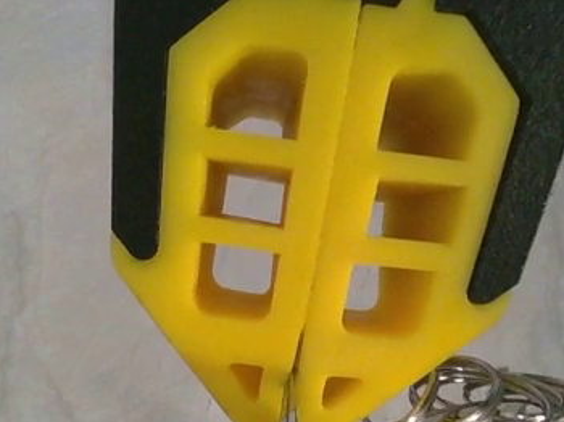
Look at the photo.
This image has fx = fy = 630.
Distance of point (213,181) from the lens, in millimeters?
80mm, roughly.
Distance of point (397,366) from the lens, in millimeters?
83mm, roughly.
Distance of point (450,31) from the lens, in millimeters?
70mm, roughly.
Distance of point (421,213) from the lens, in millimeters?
86mm, roughly.
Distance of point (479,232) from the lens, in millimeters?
78mm, roughly.
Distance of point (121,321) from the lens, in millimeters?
378mm, roughly.
